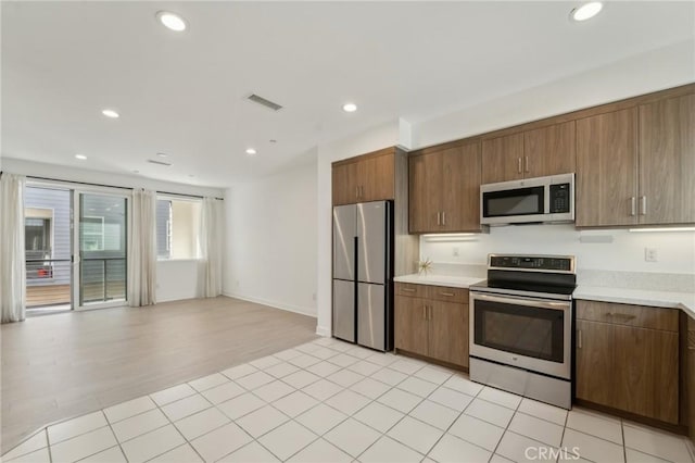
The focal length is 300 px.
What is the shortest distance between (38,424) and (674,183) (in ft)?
16.1

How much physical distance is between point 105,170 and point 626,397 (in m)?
7.87

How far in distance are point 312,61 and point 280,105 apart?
860mm

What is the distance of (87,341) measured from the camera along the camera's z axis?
3.97m

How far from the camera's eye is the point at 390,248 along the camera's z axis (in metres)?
3.49

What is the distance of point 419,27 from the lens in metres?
1.95

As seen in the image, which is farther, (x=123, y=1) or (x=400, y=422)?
(x=400, y=422)

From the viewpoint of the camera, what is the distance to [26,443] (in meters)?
1.96

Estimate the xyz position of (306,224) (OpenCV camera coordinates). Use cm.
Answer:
(-75, -13, 547)

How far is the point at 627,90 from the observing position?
233 cm

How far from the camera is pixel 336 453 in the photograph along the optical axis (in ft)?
6.07

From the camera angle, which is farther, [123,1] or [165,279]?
[165,279]

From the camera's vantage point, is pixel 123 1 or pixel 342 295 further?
pixel 342 295

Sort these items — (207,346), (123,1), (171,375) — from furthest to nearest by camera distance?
(207,346)
(171,375)
(123,1)

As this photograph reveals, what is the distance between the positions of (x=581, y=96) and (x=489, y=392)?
266cm

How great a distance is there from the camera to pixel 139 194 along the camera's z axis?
6234 millimetres

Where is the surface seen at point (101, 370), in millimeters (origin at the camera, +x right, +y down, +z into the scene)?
(-2559, 1441, 3102)

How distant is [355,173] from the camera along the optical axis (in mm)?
3834

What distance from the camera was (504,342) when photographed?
8.57 ft

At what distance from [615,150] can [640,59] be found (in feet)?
2.31

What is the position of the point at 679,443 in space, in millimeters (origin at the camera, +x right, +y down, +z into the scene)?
(2119, 1356, 1904)

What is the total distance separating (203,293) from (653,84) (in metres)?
8.09

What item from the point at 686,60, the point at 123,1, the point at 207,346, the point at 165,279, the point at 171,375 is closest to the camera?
the point at 123,1
